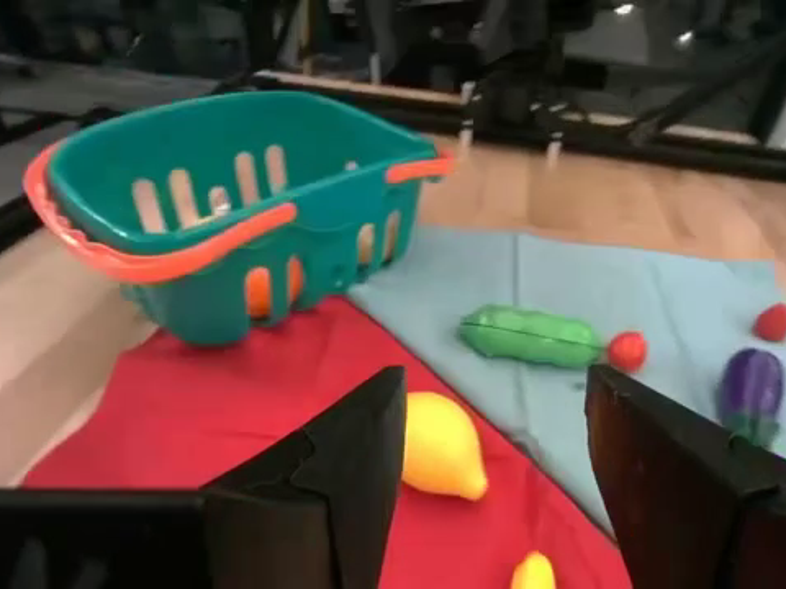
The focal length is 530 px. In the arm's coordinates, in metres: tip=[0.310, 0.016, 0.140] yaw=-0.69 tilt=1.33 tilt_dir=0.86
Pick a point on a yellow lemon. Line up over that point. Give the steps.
Yellow lemon: at (442, 472)
Going straight down, the gripper lands: below the image
Gap right in the image ≈ 0.005 m
Gap up in the image ≈ 0.074 m
Image right, in the arm's axes = (cos(yaw), sin(yaw)) = (cos(-0.69), sin(-0.69)) = (0.771, -0.637)
Image up, in the arm's axes = (-sin(yaw), cos(yaw)) = (0.637, 0.771)
Move = gap right * image right + gap up * image up = 0.005 * (0.771, -0.637) + 0.074 * (0.637, 0.771) = (0.051, 0.054) m
Target = tip + move = (0.310, 0.016) + (0.051, 0.054) = (0.361, 0.070) m
Length of the move = sqrt(0.051^2 + 0.054^2) = 0.074 m
Already lined up (within 0.02 m)? 0.074 >= 0.02, so no
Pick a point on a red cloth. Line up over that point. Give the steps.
Red cloth: at (198, 406)
Going straight down, the gripper lands: below the image
Gap right in the image ≈ -0.121 m
Gap up in the image ≈ 0.117 m
Image right, in the arm's axes = (cos(yaw), sin(yaw)) = (cos(-0.69), sin(-0.69)) = (0.771, -0.637)
Image up, in the arm's axes = (-sin(yaw), cos(yaw)) = (0.637, 0.771)
Move = gap right * image right + gap up * image up = -0.121 * (0.771, -0.637) + 0.117 * (0.637, 0.771) = (-0.019, 0.167) m
Target = tip + move = (0.310, 0.016) + (-0.019, 0.167) = (0.291, 0.183) m
Length of the move = sqrt((-0.019)^2 + 0.167^2) = 0.168 m
Already lined up (within 0.02 m)? 0.168 >= 0.02, so no
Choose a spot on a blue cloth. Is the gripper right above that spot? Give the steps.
Blue cloth: at (690, 301)
Going straight down, the gripper lands: below the image
Gap right in the image ≈ 0.195 m
Gap up in the image ≈ 0.254 m
Image right, in the arm's axes = (cos(yaw), sin(yaw)) = (cos(-0.69), sin(-0.69)) = (0.771, -0.637)
Image up, in the arm's axes = (-sin(yaw), cos(yaw)) = (0.637, 0.771)
Move = gap right * image right + gap up * image up = 0.195 * (0.771, -0.637) + 0.254 * (0.637, 0.771) = (0.312, 0.072) m
Target = tip + move = (0.310, 0.016) + (0.312, 0.072) = (0.622, 0.088) m
Length of the move = sqrt(0.312^2 + 0.072^2) = 0.320 m
Lined up (within 0.02 m)? 0.320 >= 0.02, so no
